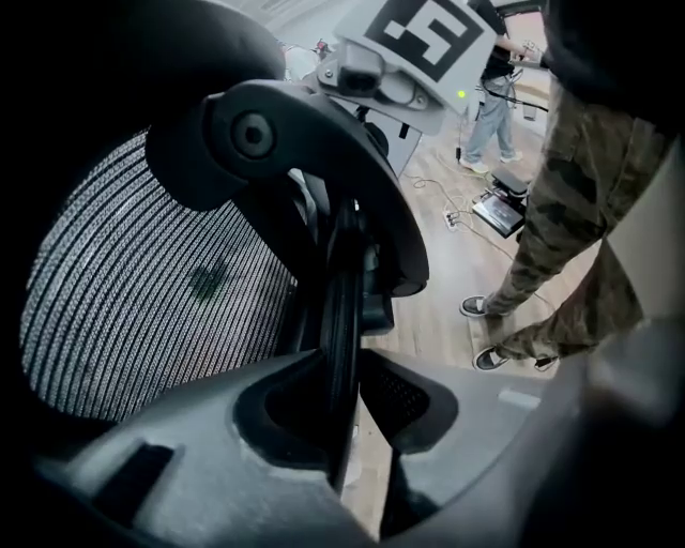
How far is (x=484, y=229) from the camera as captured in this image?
2.815 ft

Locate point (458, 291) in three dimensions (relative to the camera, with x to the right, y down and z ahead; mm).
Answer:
(652, 110, 794)

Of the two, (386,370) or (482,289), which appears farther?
(482,289)

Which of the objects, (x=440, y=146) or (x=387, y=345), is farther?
(x=440, y=146)

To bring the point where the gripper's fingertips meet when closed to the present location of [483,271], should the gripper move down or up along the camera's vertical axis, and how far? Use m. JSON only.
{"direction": "up", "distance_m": 0.058}

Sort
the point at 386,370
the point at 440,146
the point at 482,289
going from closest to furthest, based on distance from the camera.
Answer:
the point at 386,370, the point at 482,289, the point at 440,146

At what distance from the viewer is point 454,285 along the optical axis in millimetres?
820

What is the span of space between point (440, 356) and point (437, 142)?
2.259 metres

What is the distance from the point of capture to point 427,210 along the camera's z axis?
1129 millimetres

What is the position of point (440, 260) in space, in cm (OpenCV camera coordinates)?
(61.2, -7.3, 92.1)

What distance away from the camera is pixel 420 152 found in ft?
5.002

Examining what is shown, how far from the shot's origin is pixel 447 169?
4.021 ft

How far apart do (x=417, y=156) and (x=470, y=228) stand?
1172 millimetres

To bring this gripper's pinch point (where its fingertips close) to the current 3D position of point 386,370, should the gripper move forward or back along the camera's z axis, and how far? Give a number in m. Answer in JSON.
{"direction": "back", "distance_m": 0.042}

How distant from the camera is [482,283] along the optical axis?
74.7 cm

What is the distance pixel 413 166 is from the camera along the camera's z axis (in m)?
1.447

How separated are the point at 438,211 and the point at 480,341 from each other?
932 millimetres

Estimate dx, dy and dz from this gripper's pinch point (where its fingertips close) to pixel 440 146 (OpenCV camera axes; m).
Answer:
(1.135, -1.533, 1.323)

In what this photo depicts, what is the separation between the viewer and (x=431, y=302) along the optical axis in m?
0.841

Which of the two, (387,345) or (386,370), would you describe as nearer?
(386,370)

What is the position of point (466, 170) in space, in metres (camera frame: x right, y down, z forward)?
(1.136, -0.937, 1.127)

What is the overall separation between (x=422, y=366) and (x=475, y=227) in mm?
1246

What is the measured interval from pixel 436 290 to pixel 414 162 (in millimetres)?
1470

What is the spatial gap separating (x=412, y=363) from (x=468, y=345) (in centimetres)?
90.1

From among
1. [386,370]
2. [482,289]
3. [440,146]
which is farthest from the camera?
[440,146]

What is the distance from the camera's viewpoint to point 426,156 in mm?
1438

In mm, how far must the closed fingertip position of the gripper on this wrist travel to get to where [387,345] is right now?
852
